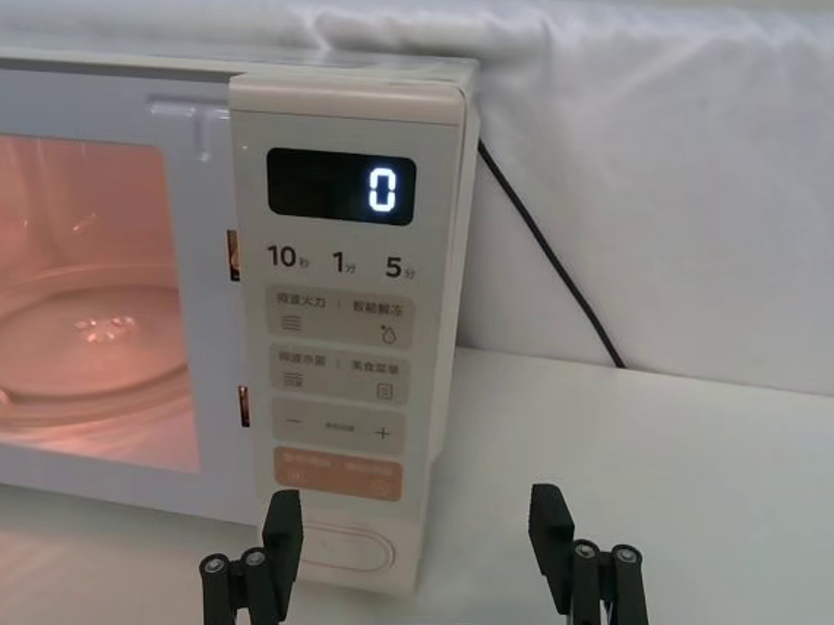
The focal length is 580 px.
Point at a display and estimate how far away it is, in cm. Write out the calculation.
Position in the image: (312, 185)
Edge pixels: (267, 180), (415, 192)
Size in the image = sqrt((415 - 267)^2 + (192 - 180)^2) = 148 px
True size ≈ 5.4 cm
Distance from the camera = focal length * true size / size in the image = 580 * 5.4 / 148 = 21.2 cm
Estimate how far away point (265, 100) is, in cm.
19.8
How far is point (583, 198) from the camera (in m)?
0.47
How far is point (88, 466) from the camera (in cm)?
29.6
